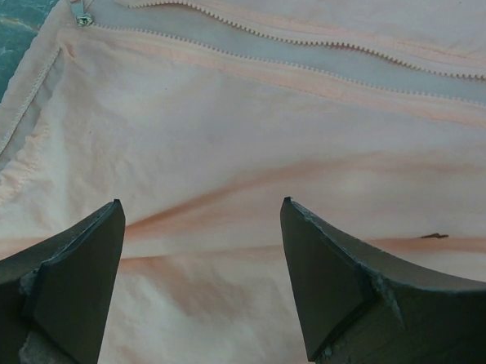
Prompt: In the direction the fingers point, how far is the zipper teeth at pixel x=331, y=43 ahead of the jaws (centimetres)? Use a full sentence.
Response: The gripper's remaining advance to be level with the zipper teeth at pixel x=331, y=43 is 14.1 cm.

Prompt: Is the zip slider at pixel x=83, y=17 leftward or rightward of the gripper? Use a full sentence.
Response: To grasp the zip slider at pixel x=83, y=17, the jaws have to slide left.

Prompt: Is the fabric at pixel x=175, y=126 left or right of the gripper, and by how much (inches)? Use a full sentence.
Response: Centering the tool tip on the fabric at pixel x=175, y=126 calls for a sideways translation of 0.7 in to the left.

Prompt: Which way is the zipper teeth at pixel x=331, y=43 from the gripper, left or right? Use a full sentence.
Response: To reach the zipper teeth at pixel x=331, y=43, the hand has to go right.

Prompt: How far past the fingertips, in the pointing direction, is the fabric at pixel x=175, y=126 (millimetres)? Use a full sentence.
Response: Along the tool axis, the fabric at pixel x=175, y=126 sits beyond the tool tip by 90 mm.

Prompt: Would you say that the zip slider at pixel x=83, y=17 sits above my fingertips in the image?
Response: Yes.

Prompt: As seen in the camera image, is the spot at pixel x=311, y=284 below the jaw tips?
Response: Yes.

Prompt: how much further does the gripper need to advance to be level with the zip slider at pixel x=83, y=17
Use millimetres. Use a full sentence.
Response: Along the gripper's pointing direction, the zip slider at pixel x=83, y=17 lies ahead of the fingertips by 174 mm.

